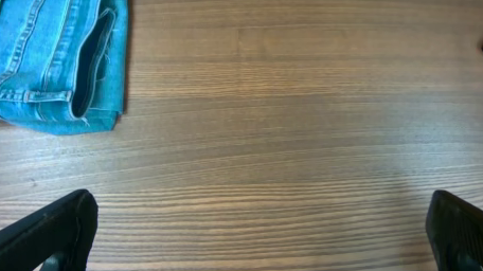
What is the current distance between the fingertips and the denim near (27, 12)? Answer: ~442 millimeters
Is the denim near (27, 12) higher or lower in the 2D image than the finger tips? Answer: higher
